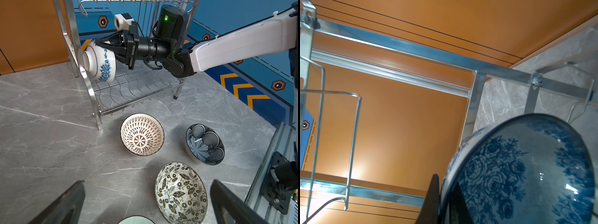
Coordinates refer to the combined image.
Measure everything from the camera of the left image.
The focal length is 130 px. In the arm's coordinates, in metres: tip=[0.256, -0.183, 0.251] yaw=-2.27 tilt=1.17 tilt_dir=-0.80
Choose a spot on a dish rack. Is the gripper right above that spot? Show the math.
Dish rack: at (137, 90)
Spot straight below the gripper: (123, 214)
Error right in the image ≈ 0.011 m
Error up in the image ≈ 0.362 m
Image right, in the arm's axes = (cos(yaw), sin(yaw)) = (cos(-2.27), sin(-2.27)) = (-0.644, -0.765)
Image up, in the arm's axes = (-sin(yaw), cos(yaw)) = (0.765, -0.644)
Move = error right × image right + error up × image up = 0.011 × (-0.644, -0.765) + 0.362 × (0.765, -0.644) = (0.270, -0.242) m
Goal = tip + move = (0.256, -0.183) + (0.270, -0.242) = (0.526, -0.425) m
Length of the move = √(0.270² + (-0.242)²) = 0.363 m
Lined up (within 0.02 m)? 0.363 ≥ 0.02, so no
